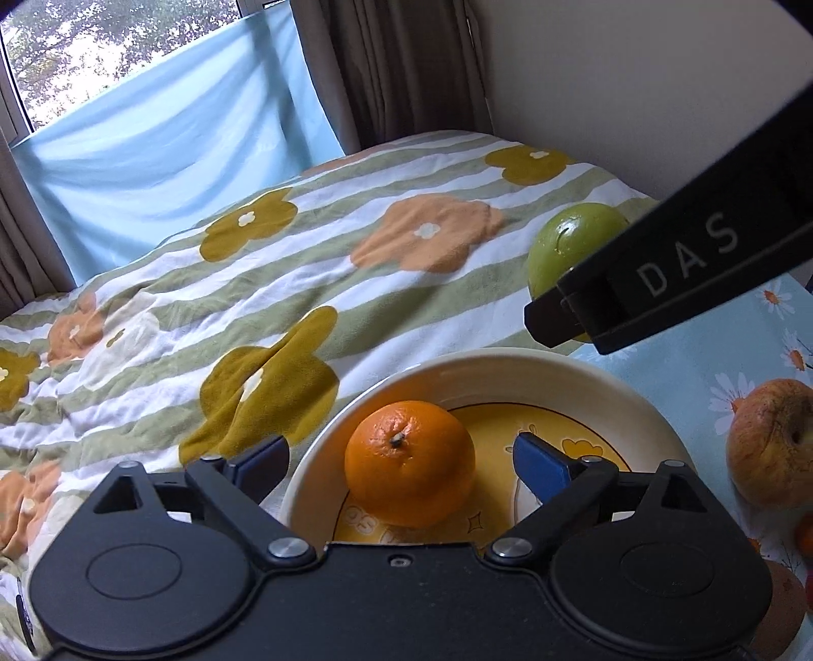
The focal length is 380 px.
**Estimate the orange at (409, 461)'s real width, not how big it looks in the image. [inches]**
2.3 in wide.

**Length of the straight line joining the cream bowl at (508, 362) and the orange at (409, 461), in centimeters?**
About 8.2 cm, straight-line.

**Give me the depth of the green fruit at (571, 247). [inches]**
That's 4.8 in.

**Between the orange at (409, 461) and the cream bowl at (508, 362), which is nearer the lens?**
The orange is closer.

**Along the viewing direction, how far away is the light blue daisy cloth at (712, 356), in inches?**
I'd estimate 8.0 in.

